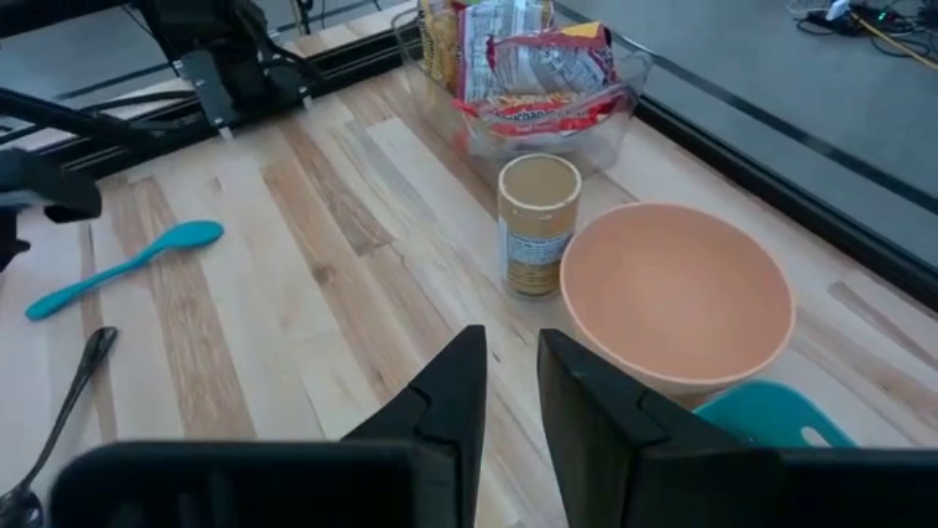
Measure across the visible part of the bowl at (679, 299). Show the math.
Physical size ≈ 14.6 cm
Edge pixels: (576, 235), (775, 357)
Size in the image = sqrt((775 - 576)^2 + (357 - 235)^2) = 233 px
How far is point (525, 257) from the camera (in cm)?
35.6
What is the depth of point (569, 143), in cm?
44.7
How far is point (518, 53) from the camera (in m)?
0.425
